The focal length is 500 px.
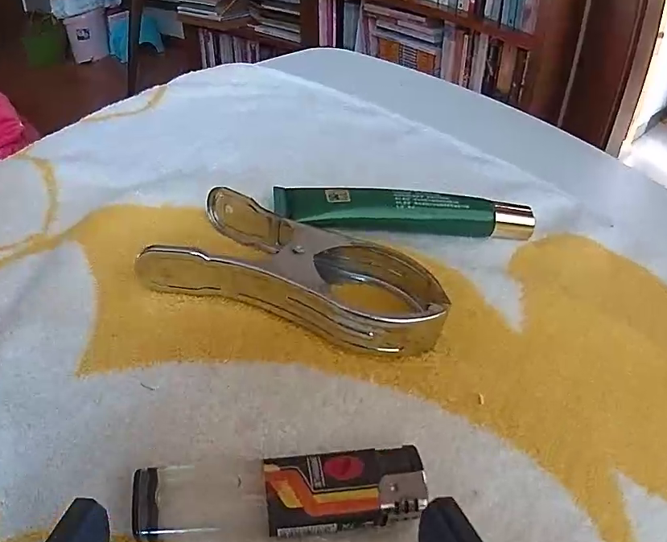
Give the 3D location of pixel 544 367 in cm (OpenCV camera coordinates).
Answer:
(8.1, 3.3, 17.5)

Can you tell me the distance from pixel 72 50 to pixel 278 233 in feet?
10.05

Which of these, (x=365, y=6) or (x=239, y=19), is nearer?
(x=365, y=6)

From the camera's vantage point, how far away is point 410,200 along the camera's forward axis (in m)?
0.22

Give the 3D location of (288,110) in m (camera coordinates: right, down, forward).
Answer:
(-0.028, -0.112, 0.328)

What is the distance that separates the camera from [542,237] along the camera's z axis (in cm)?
24.2

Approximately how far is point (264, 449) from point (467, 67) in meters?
1.34

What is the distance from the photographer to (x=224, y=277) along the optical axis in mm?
181

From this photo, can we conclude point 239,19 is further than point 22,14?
No

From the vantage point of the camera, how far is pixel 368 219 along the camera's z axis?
0.721 feet

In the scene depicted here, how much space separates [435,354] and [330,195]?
86 mm

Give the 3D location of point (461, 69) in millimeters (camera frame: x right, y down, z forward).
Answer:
(363, -569, 1265)

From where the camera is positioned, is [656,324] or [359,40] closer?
[656,324]

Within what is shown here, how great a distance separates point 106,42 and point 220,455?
3.09 m

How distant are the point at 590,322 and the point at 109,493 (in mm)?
199

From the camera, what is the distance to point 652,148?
7.476 feet

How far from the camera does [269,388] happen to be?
0.514ft

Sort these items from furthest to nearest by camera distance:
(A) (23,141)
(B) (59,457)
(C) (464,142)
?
(A) (23,141)
(C) (464,142)
(B) (59,457)

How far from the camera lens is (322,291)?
0.17m

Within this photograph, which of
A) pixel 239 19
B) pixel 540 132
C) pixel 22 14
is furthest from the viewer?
pixel 22 14

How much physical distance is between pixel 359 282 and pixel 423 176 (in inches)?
4.31

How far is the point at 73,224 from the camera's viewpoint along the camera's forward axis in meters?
0.22

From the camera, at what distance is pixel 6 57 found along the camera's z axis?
113.44 inches
